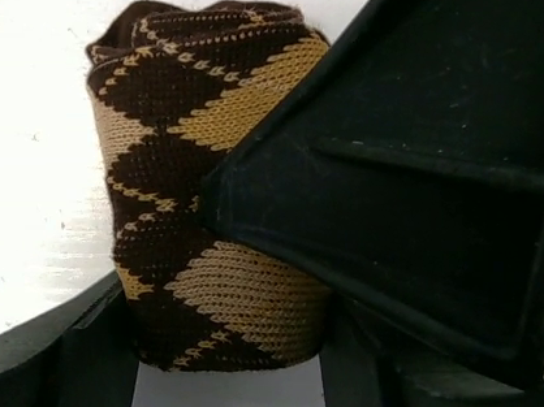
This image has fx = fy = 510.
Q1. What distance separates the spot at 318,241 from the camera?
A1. ~3.7 inches

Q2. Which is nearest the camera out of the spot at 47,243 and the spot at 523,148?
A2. the spot at 523,148

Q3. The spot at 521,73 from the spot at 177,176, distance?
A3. ~2.9 inches

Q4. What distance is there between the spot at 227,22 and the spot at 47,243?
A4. ~3.3 inches

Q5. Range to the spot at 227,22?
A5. ~4.7 inches

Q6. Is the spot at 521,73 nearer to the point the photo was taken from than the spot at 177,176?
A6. yes

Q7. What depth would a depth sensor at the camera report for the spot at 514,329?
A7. ~2.5 inches

